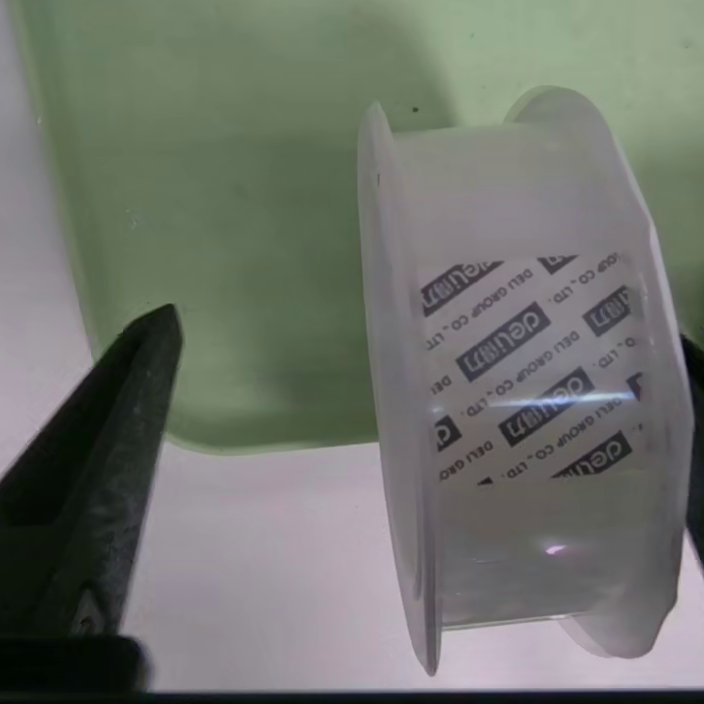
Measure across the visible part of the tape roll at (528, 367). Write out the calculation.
Physical size ≈ 8.0 cm
Opposite edges: (506, 122), (553, 616)
Size in pixels = √((553 − 506)² + (616 − 122)²) = 496 px
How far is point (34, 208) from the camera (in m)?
0.17
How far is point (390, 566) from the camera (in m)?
0.22
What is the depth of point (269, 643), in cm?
22.7
